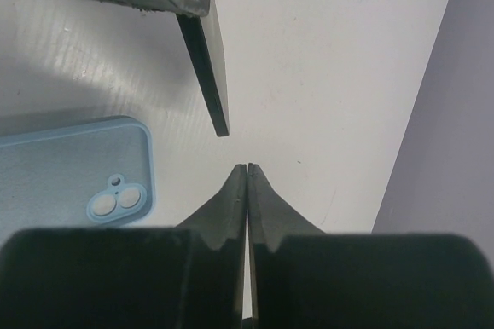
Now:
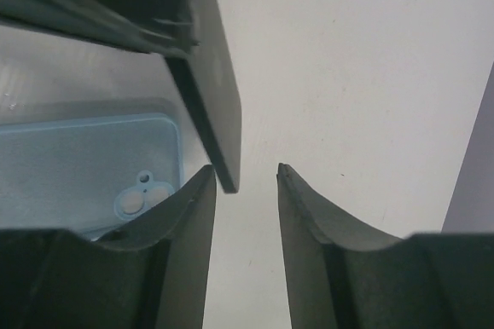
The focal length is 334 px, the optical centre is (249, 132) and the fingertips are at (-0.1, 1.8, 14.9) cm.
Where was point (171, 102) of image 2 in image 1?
[140, 107]
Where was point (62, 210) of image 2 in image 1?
[34, 219]
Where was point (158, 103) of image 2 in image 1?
[127, 109]
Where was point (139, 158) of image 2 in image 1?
[110, 163]
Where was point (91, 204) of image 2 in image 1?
[63, 210]
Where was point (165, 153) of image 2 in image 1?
[135, 157]
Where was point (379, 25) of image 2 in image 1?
[334, 23]
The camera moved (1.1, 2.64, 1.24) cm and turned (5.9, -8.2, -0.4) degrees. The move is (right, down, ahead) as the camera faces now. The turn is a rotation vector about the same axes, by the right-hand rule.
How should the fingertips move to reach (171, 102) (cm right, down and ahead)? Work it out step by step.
Same point in image 1: (140, 107)
Lens distortion: small
Without the rotation = (140, 107) rotated by (-5.9, 8.2, 0.4) degrees = (191, 141)
Disparity in y = 141 − 102 = 39 px
Pixels from centre = 141 − 132 = 9 px
Depth = (focal length × move down − pixels from centre × move ahead) / disparity = (334 × 2.64 − 9 × 1.24) / 39 = (881.76 − 11.16) / 39 = 870.6 / 39 = 22.3 cm
Right of the camera = (x − centre x) × depth / focal length = (171 − 249) × 22.3 / 334 = -5.2 cm
Down from the camera = (y − centre y) × depth / focal length = (102 − 132) × 22.3 / 334 = -2.0 cm
Offset = (right, down, depth) − fingertips = (-5.2, -2.0, 22.3) − (-0.1, 1.8, 14.9) = (-5.1, -3.8, 7.4) cm
Between the fingers? no
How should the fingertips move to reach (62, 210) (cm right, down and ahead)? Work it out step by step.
Same point in image 1: (34, 219)
Lens distortion: small
Without the rotation = (34, 219) rotated by (-5.9, 8.2, 0.4) degrees = (90, 247)
Disparity in y = 247 − 210 = 37 px
Pixels from centre = 247 − 132 = 115 px
Depth = (focal length × move down − pixels from centre × move ahead) / disparity = (334 × 2.64 − 115 × 1.24) / 37 = (881.76 − 142.6) / 37 = 739.16 / 37 = 20.0 cm
Right of the camera = (x − centre x) × depth / focal length = (62 − 249) × 20.0 / 334 = -11.2 cm
Down from the camera = (y − centre y) × depth / focal length = (210 − 132) × 20.0 / 334 = 4.7 cm
Offset = (right, down, depth) − fingertips = (-11.2, 4.7, 20.0) − (-0.1, 1.8, 14.9) = (-11.1, 2.9, 5.1) cm
Between the fingers? no
